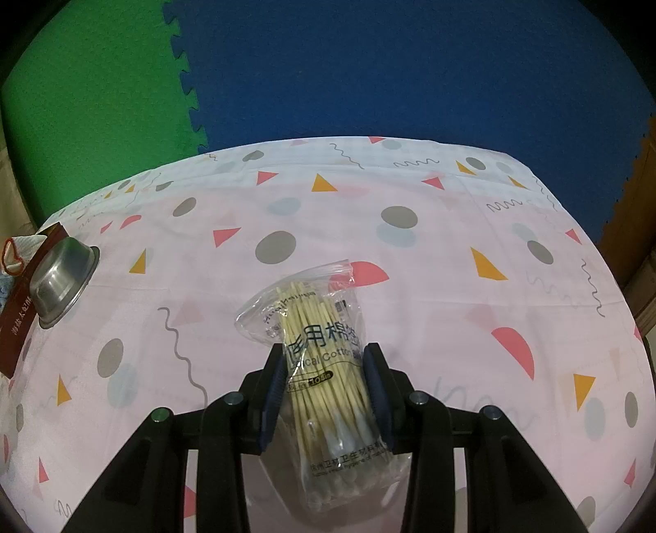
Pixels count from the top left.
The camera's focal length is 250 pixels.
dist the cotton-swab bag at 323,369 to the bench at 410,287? Around 8.2 cm.
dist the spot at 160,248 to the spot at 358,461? Around 23.0 cm.
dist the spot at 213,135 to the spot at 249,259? Around 31.4 cm.
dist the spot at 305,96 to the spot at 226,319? Around 33.2 cm.
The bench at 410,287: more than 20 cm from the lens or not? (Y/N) N
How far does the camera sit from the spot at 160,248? Approximately 19.9 cm.
